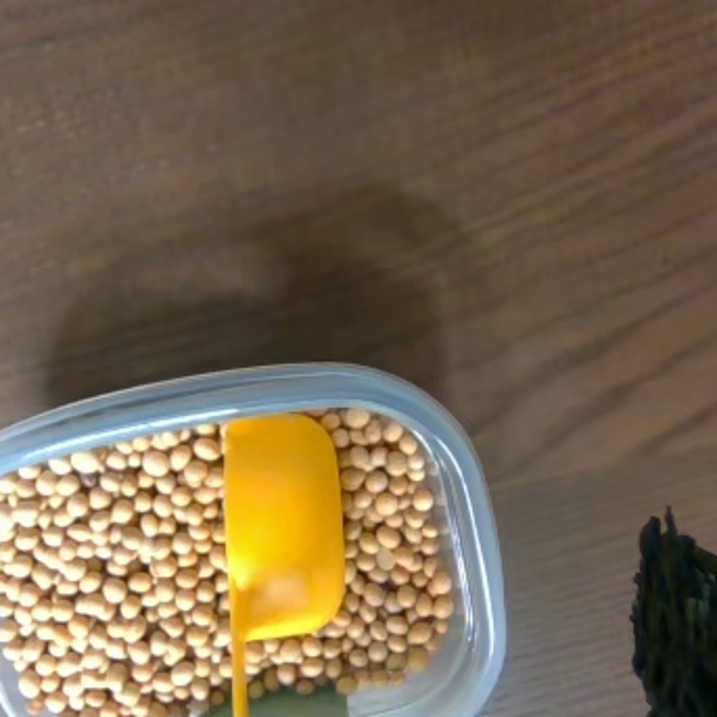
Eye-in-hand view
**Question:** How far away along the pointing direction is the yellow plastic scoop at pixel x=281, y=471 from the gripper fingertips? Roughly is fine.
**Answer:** 0.09 m.

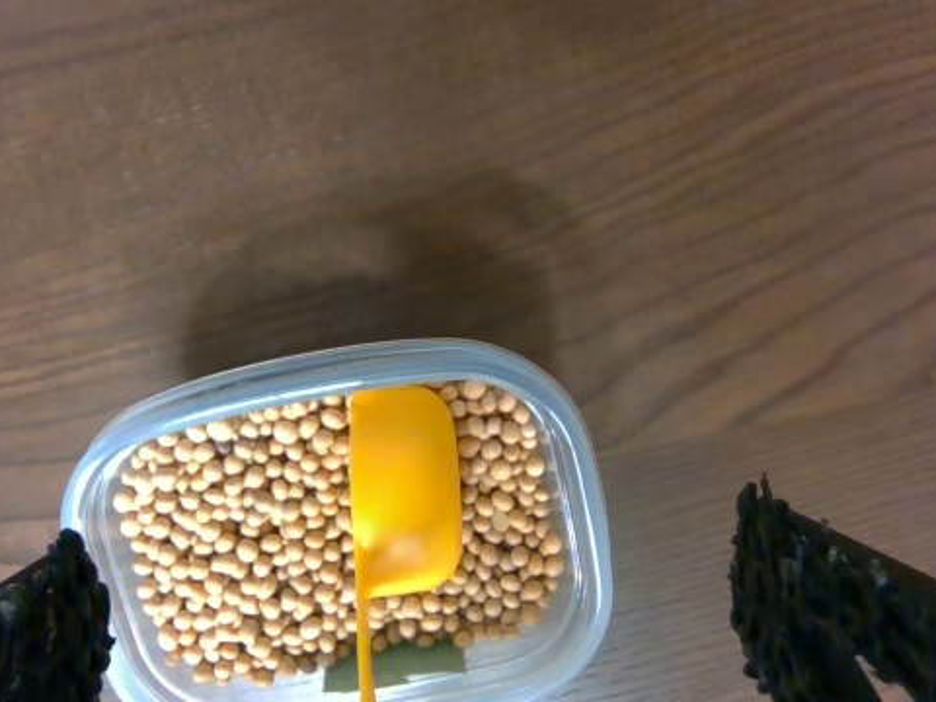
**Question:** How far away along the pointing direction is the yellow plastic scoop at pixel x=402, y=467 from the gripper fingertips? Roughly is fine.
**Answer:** 0.08 m.

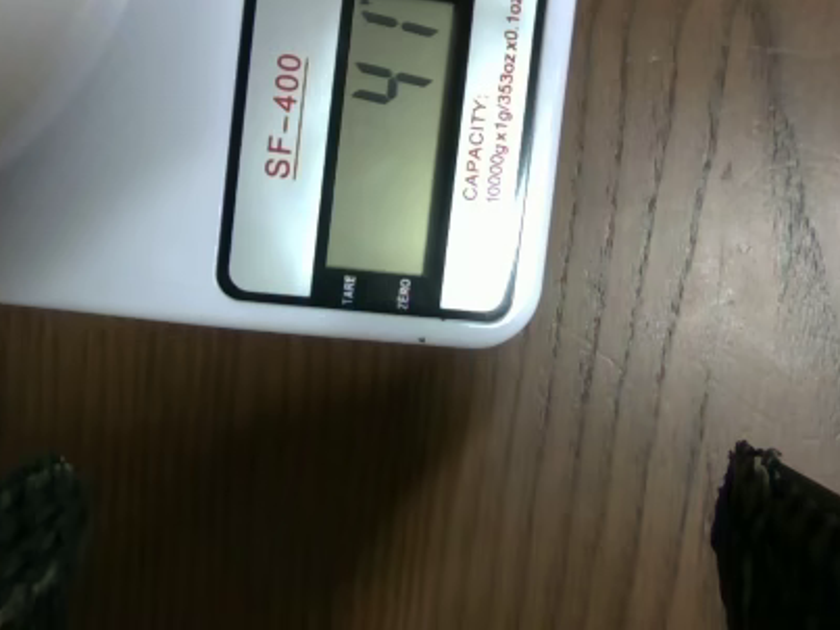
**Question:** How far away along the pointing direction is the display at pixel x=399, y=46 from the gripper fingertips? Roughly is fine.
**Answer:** 0.06 m.

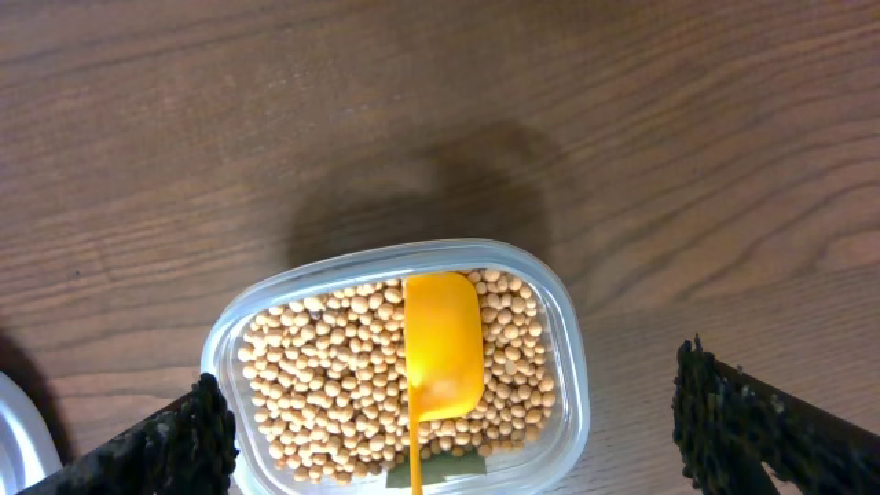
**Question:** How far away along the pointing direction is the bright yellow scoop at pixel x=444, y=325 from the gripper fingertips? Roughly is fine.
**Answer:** 0.09 m.

